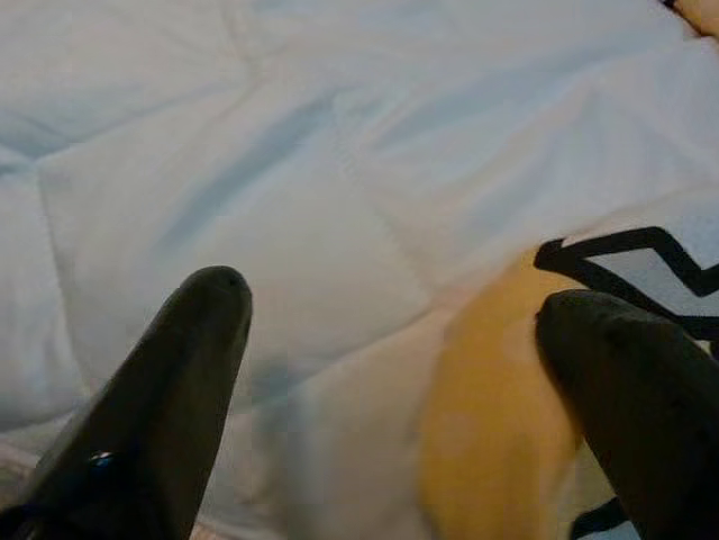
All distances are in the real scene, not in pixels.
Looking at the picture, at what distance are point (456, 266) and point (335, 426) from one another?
0.06 meters

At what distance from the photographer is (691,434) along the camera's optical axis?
6.1 centimetres

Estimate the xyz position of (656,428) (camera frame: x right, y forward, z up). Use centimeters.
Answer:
(4.4, 6.7, -2.4)

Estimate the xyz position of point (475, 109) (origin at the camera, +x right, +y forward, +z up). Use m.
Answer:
(0.042, 0.164, 0.057)

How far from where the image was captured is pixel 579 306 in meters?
0.09

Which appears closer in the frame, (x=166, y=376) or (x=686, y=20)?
(x=166, y=376)

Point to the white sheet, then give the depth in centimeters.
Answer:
(258, 169), 14.7 centimeters

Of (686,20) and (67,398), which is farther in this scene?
(686,20)

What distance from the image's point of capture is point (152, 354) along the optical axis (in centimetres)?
6.8

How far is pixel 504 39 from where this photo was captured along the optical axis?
190 mm

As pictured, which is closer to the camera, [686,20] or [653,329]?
[653,329]

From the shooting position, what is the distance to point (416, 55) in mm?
180

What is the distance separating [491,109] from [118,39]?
14.4 centimetres

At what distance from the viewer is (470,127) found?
0.16 m

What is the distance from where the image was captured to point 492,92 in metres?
0.17

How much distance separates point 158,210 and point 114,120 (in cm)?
4.2

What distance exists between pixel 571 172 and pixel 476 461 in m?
0.10

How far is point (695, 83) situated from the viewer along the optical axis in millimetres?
180
